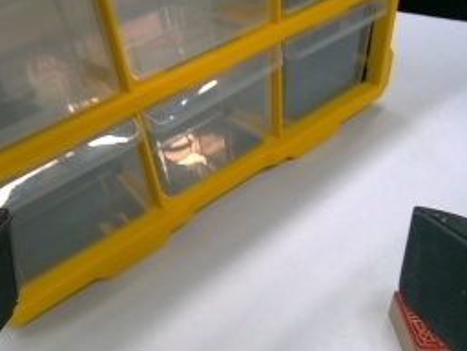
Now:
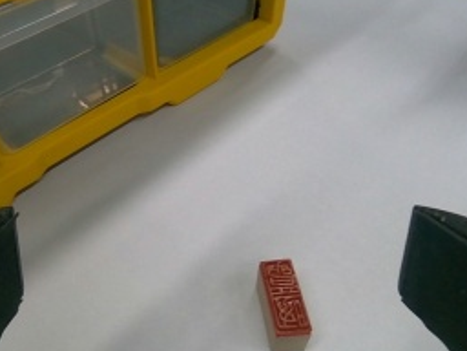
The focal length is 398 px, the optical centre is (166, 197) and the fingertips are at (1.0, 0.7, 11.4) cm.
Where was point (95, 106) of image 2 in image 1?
[232, 161]
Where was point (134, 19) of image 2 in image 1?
[266, 91]
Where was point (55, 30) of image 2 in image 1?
[215, 104]
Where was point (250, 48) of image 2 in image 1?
[360, 107]
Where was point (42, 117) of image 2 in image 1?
[193, 171]
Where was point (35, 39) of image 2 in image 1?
[196, 112]
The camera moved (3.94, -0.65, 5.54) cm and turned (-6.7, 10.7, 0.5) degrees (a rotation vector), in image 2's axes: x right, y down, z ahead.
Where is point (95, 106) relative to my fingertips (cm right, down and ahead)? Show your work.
Same point in image 1: (232, 161)
Lens distortion: small
Without the rotation = (232, 161) rotated by (6.7, -10.7, -0.5) degrees = (157, 114)
Parallax in x = 157 − 95 = 62 px
Pixels from centre = 157 − 166 = -9 px
Depth = (focal length × move right − pixels from centre × move ahead) / parallax = (398 × 3.94 − (-9) × 5.54) / 62 = (1568.12 − (-49.86)) / 62 = 1617.98 / 62 = 26.1 cm
Right of the camera = (x − centre x) × depth / focal length = (95 − 166) × 26.1 / 398 = -4.7 cm
Down from the camera = (y − centre y) × depth / focal length = (106 − 197) × 26.1 / 398 = -6.0 cm
From the fingertips = (right, down, depth) − fingertips = (-4.7, -6.0, 26.1) − (1.0, 0.7, 11.4) = (-5.7, -6.7, 14.7) cm
If I closed now, would that point be between the fingertips? no
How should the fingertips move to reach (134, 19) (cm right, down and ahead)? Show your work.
Same point in image 1: (266, 91)
Lens distortion: small
Without the rotation = (266, 91) rotated by (6.7, -10.7, -0.5) degrees = (191, 43)
Parallax in x = 191 − 134 = 57 px
Pixels from centre = 191 − 166 = 25 px
Depth = (focal length × move right − pixels from centre × move ahead) / parallax = (398 × 3.94 − 25 × 5.54) / 57 = (1568.12 − 138.5) / 57 = 1429.62 / 57 = 25.1 cm
Right of the camera = (x − centre x) × depth / focal length = (134 − 166) × 25.1 / 398 = -2.0 cm
Down from the camera = (y − centre y) × depth / focal length = (19 − 197) × 25.1 / 398 = -11.2 cm
From the fingertips = (right, down, depth) − fingertips = (-2.0, -11.2, 25.1) − (1.0, 0.7, 11.4) = (-3.0, -11.9, 13.7) cm
If I closed now, would that point be between the fingertips? no
